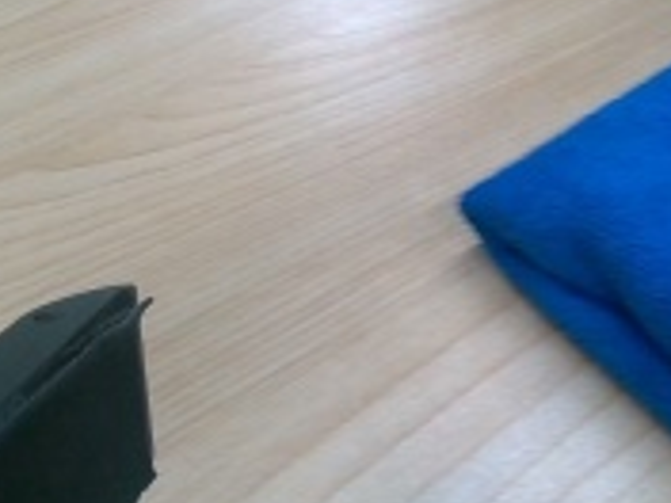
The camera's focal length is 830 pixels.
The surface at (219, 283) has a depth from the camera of 19 cm.
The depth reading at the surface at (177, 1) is 25 cm.
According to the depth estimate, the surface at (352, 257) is 19 cm from the camera.
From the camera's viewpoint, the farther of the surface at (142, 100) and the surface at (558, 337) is the surface at (142, 100).
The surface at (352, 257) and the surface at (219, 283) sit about 3 cm from each other.
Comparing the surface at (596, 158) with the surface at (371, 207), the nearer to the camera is the surface at (596, 158).
